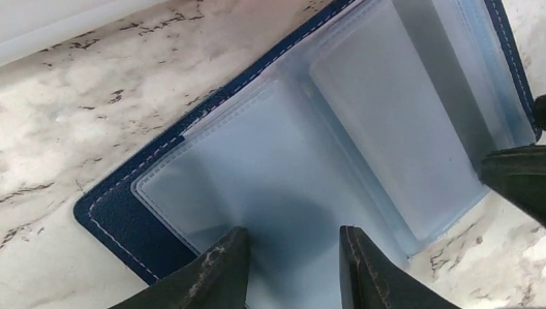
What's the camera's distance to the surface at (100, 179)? 13.8 centimeters
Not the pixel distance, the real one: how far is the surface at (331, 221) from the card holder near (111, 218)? 7.3 centimeters
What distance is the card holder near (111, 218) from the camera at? 14.0 centimeters
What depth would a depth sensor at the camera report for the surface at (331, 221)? 16.1 centimeters
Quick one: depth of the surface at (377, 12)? 14.8 centimeters
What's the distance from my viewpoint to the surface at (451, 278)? 19.7 centimeters
